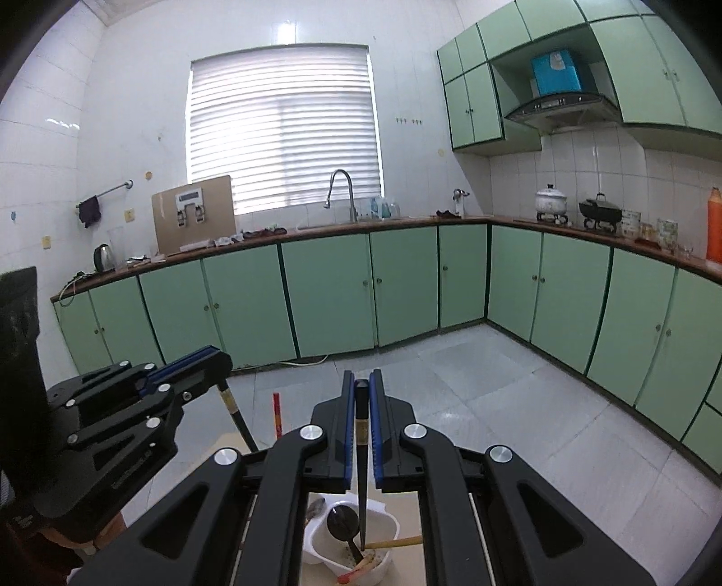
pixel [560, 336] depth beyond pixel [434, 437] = 1.16m
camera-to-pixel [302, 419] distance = 1.17m
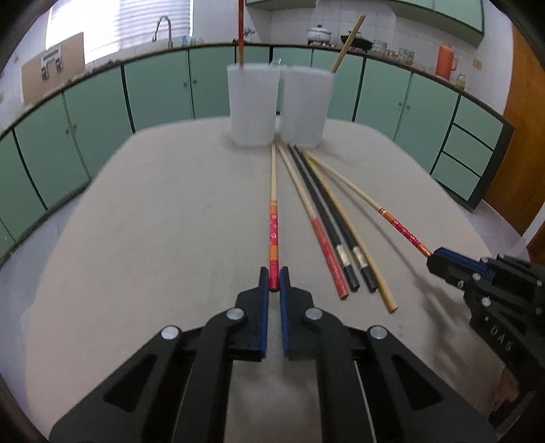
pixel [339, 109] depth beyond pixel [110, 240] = 1.29m
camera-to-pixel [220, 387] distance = 0.04m
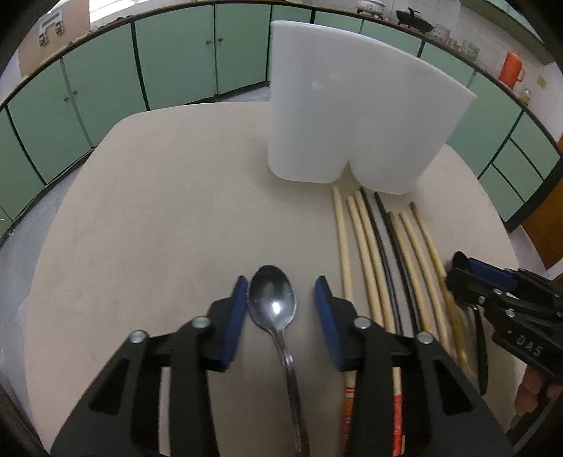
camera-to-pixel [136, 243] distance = 0.12m
